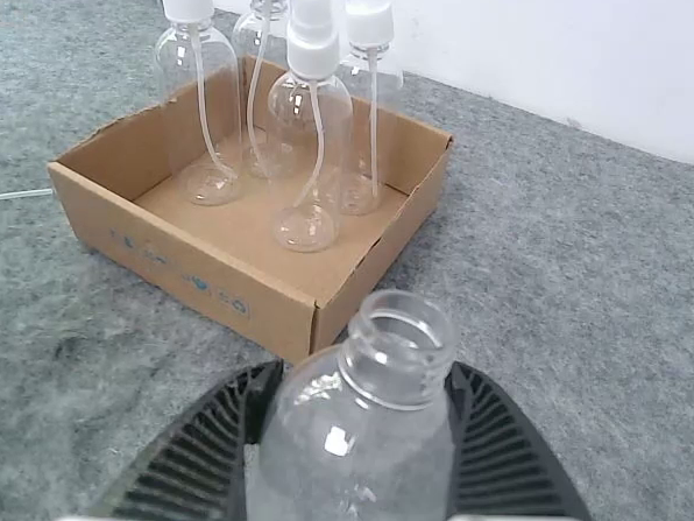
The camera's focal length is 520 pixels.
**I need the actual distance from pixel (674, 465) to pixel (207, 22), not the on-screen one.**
30.4 cm or so.

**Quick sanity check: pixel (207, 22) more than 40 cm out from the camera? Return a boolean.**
False

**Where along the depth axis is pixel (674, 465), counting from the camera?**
Its depth is about 23.9 cm.

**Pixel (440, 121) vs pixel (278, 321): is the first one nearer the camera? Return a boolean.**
False

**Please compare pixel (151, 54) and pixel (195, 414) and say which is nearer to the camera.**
It looks like pixel (195, 414) is nearer.

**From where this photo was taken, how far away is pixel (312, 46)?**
Close to 22.1 cm.

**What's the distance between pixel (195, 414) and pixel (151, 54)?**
Around 42.1 cm.

